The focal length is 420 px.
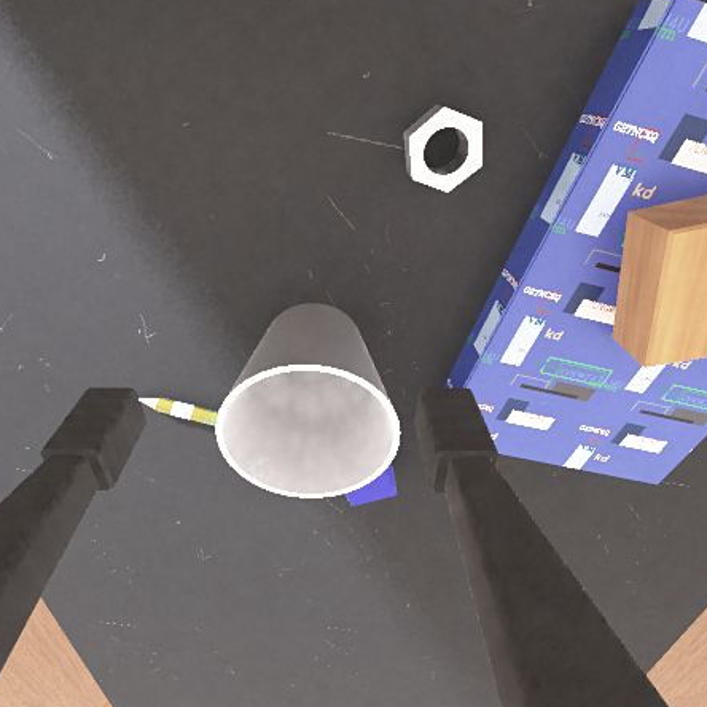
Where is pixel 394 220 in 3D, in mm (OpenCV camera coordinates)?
(21, -72, 223)

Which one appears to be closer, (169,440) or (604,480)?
(169,440)

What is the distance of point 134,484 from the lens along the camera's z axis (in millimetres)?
337

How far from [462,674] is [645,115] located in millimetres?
608

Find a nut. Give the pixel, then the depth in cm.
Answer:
(462, 158), 19.7 cm

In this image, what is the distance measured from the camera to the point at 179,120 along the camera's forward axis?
189 mm

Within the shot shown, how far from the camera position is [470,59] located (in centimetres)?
18.3

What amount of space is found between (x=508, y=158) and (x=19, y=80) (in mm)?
235

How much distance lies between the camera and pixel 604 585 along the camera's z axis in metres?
0.44

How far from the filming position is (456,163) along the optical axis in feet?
0.66

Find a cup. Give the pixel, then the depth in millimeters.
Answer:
[309,410], 264 millimeters

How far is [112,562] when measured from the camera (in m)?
0.40

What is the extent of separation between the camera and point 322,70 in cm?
18.1

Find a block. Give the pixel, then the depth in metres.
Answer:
(691, 277), 0.192 metres

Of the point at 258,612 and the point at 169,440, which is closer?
the point at 169,440

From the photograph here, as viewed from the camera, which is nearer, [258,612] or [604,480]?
[604,480]

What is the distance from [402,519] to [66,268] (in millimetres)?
315

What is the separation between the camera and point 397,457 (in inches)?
12.97

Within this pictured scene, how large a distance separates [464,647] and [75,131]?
598mm

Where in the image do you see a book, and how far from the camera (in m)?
(570, 246), 0.213 m

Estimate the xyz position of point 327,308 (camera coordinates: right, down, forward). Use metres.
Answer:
(-0.016, -0.028, 0.246)
